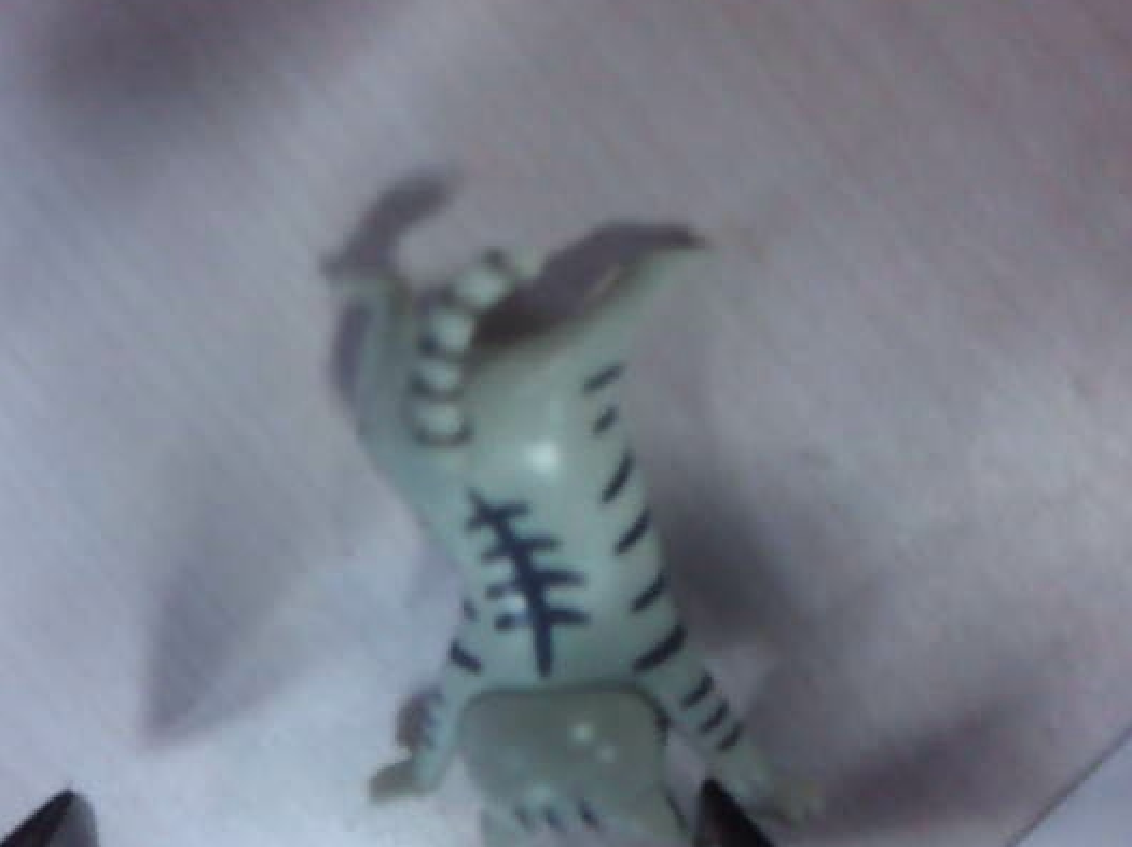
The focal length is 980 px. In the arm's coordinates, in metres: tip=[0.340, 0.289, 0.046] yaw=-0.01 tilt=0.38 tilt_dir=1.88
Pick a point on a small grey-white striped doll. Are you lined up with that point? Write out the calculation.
Small grey-white striped doll: at (535, 591)
Going straight down, the gripper lands at: (416, 760)
Error right in the image ≈ 0.014 m
Error up in the image ≈ 0.024 m
Image right, in the arm's axes = (cos(yaw), sin(yaw)) = (cos(-0.01), sin(-0.01)) = (1.000, -0.010)
Image up, in the arm's axes = (-sin(yaw), cos(yaw)) = (0.010, 1.000)
Move = error right · image right + error up · image up = 0.014 · (1.000, -0.010) + 0.024 · (0.010, 1.000) = (0.014, 0.024) m
New position = tip + move = (0.340, 0.289) + (0.014, 0.024) = (0.354, 0.313) m
Distance to move = √(0.014² + 0.024²) = 0.028 m
Lined up (within 0.02 m)? 0.028 ≥ 0.02, so no
